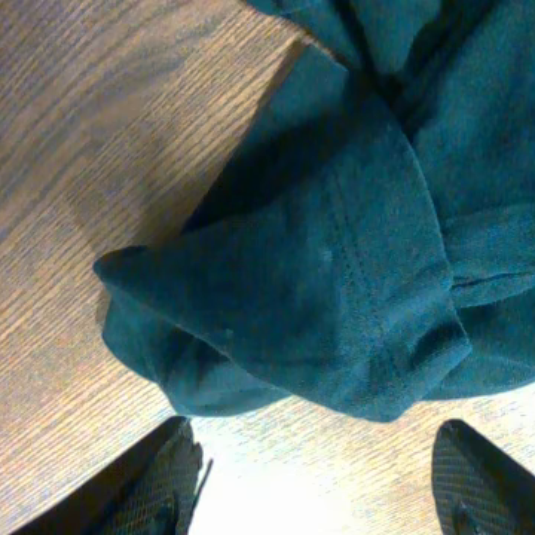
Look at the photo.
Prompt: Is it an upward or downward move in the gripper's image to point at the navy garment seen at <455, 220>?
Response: up

